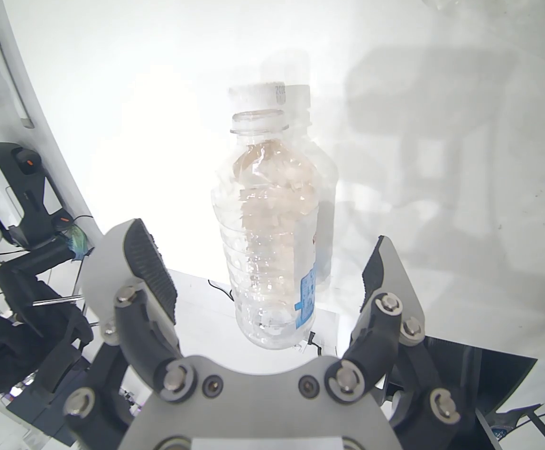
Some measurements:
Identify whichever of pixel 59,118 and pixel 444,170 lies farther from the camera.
Pixel 59,118
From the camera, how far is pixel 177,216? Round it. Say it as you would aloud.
Twenty-three centimetres
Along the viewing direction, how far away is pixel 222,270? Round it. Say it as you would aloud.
Twenty-five centimetres
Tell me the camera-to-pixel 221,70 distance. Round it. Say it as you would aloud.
Fourteen centimetres
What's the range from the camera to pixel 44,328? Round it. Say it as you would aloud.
One hundred twenty-one centimetres
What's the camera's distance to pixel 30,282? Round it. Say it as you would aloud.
One hundred twenty-three centimetres
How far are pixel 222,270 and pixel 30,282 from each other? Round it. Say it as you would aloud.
One hundred seventy-five centimetres
